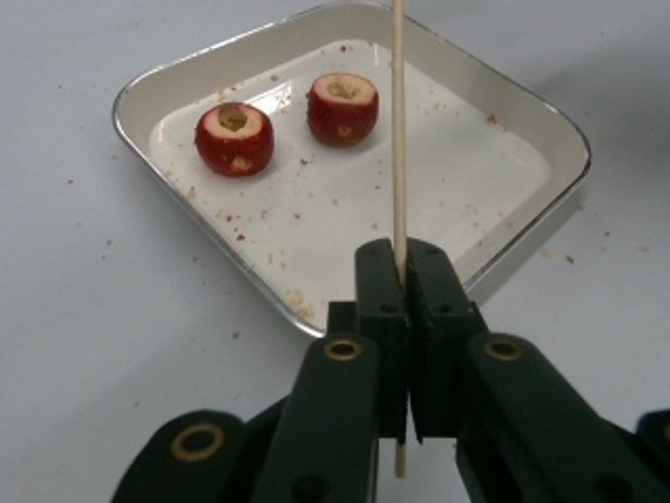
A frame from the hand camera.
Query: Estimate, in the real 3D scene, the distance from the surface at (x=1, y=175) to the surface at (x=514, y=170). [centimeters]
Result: About 20.5 cm, straight-line.
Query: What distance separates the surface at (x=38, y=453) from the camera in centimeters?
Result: 12.1 cm or so.
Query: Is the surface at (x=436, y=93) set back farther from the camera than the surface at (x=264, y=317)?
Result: Yes.
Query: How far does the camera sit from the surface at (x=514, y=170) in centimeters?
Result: About 19.2 cm.
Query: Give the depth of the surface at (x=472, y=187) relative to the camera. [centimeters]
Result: It's roughly 18.5 cm from the lens.
